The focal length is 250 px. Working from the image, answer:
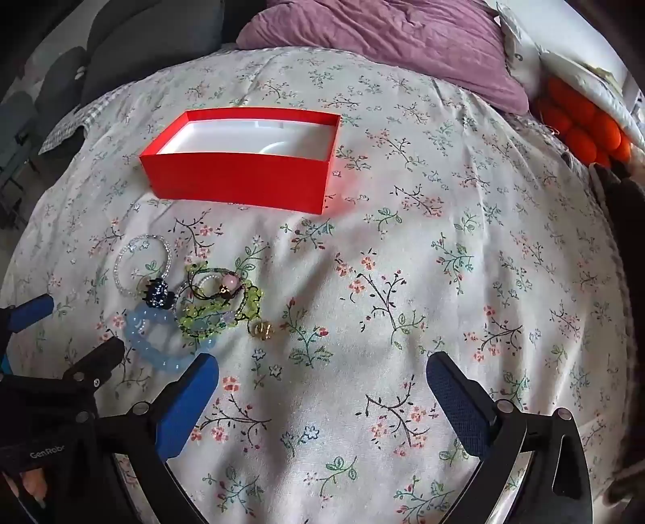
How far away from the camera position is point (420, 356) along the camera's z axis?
0.523 ft

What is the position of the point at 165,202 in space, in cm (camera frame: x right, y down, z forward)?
(-16.1, -8.2, 20.5)

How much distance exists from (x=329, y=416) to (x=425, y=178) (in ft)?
0.832

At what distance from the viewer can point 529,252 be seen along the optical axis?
21.3cm

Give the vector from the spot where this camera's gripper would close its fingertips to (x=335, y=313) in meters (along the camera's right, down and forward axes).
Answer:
(0.007, -0.016, 0.041)

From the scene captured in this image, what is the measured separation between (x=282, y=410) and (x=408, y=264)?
0.142 metres

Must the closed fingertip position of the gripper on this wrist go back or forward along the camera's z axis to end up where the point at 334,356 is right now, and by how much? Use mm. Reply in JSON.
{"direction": "forward", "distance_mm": 27}

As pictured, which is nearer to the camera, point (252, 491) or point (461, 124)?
point (252, 491)

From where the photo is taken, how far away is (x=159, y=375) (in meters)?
0.140

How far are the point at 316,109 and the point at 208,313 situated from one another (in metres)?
0.303

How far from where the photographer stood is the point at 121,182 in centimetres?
21.4

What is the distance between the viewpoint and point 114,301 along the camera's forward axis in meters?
0.159

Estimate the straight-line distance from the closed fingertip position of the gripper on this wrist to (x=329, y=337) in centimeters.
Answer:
3.4

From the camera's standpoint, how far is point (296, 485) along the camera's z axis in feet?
0.369

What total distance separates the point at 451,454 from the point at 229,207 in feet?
0.872

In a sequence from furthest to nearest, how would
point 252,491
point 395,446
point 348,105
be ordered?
point 348,105 > point 395,446 > point 252,491

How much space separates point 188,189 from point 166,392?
0.631ft

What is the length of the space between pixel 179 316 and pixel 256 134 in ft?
0.605

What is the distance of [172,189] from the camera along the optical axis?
19.7 cm

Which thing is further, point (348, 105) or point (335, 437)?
point (348, 105)

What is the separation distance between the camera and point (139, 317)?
0.158 meters

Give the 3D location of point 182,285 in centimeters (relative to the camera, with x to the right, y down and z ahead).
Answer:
(-11.2, 0.1, 17.3)

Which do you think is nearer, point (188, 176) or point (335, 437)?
point (335, 437)

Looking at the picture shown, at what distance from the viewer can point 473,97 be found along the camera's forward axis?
33.2cm

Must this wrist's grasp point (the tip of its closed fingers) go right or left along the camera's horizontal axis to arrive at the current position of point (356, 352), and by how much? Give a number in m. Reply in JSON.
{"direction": "right", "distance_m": 0.021}

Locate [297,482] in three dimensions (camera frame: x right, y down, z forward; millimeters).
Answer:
(-16, 119, 114)

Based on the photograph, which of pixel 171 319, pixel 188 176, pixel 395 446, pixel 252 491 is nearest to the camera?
pixel 252 491
